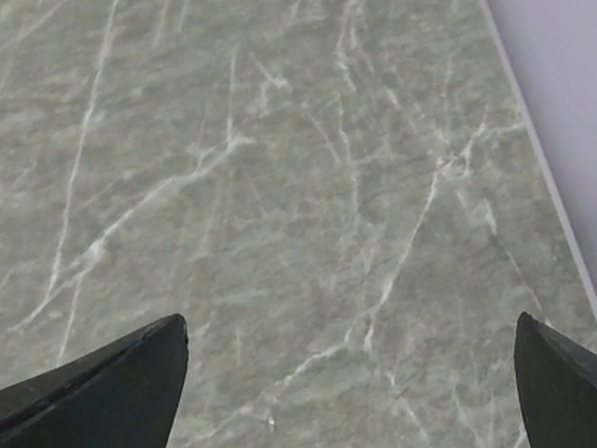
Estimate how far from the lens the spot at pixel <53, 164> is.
approximately 0.488 m

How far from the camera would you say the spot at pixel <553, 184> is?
approximately 0.475 m

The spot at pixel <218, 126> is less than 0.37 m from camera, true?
no

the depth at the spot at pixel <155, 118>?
approximately 0.505 m

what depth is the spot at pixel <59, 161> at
approximately 0.490 m

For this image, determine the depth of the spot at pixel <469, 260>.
approximately 0.449 m

